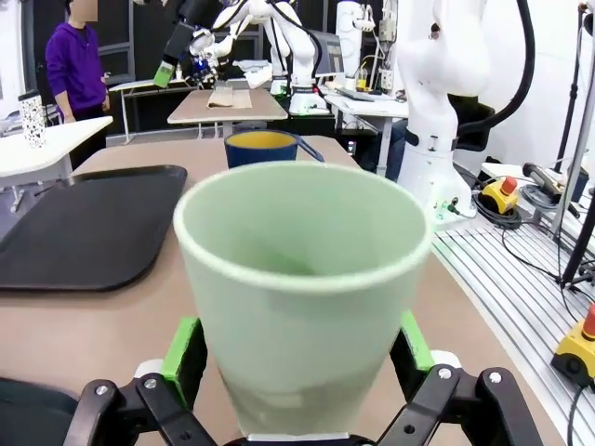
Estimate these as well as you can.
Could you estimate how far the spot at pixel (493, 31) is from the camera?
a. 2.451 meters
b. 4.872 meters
a.
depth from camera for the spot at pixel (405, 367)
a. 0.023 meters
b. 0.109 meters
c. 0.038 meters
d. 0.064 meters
b.
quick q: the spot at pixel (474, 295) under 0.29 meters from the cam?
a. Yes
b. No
b.
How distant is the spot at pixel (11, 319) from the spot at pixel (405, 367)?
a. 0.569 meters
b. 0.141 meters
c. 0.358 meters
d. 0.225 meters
c.
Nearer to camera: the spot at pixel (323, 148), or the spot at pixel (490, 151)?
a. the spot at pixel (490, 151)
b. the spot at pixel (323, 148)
b.
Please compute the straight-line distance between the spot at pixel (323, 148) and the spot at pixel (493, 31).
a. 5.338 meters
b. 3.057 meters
b.
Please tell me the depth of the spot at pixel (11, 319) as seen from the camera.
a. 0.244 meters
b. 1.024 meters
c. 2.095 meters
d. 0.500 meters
a.
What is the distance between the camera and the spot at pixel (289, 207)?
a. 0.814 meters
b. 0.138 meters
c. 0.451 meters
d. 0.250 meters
b.
